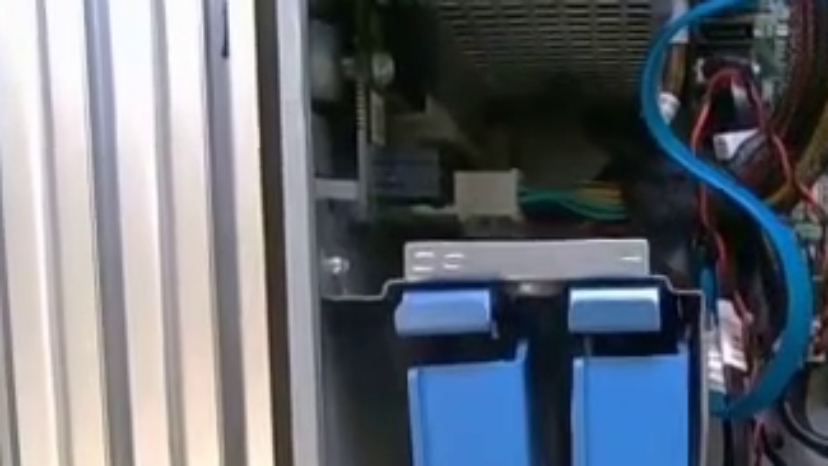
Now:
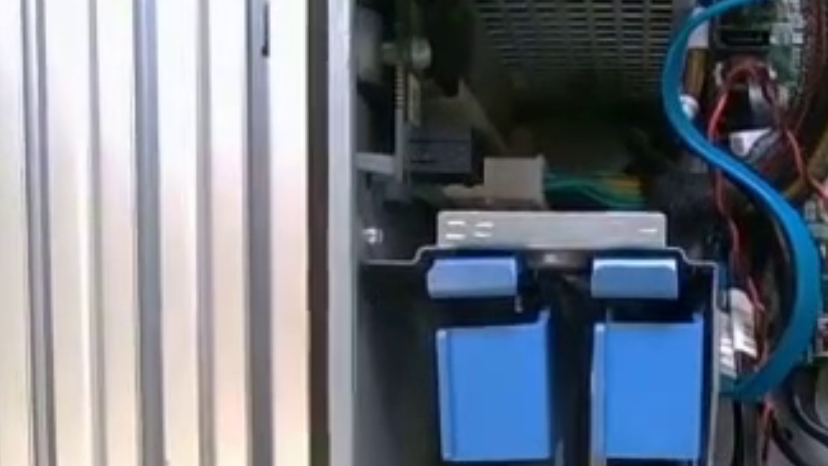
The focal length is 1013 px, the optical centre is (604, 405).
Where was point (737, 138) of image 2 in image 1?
[721, 141]
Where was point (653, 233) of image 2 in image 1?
[635, 260]
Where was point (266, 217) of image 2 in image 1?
[232, 227]
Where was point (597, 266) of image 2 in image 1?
[575, 297]
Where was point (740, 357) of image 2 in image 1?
[729, 372]
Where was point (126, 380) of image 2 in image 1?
[91, 400]
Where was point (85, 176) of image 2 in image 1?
[40, 188]
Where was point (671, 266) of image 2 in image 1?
[653, 297]
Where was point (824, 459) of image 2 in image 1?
out of view
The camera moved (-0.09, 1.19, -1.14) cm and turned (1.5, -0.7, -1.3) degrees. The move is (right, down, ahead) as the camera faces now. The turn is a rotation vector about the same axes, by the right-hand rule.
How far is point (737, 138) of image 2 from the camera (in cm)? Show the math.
Match in image 1: (721, 141)
Lens distortion: small
With the camera's turn undone = (721, 141) rotated by (-1.5, 0.7, 1.3) degrees = (738, 172)
Disparity in y = 172 - 138 = 34 px
Pixels from centre = 172 - 405 = -233 px
Depth = (focal length * move down - pixels from centre * move ahead) / disparity = (1013 * 1.19 - (-233) * (-1.14)) / 34 = (1205.47 - 265.62) / 34 = 939.85 / 34 = 27.6 cm
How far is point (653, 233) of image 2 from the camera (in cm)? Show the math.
Match in image 1: (635, 260)
Lens distortion: small
With the camera's turn undone = (635, 260) rotated by (-1.5, 0.7, 1.3) degrees = (650, 288)
Disparity in y = 288 - 233 = 55 px
Pixels from centre = 288 - 405 = -117 px
Depth = (focal length * move down - pixels from centre * move ahead) / disparity = (1013 * 1.19 - (-117) * (-1.14)) / 55 = (1205.47 - 133.38) / 55 = 1072.09 / 55 = 19.5 cm
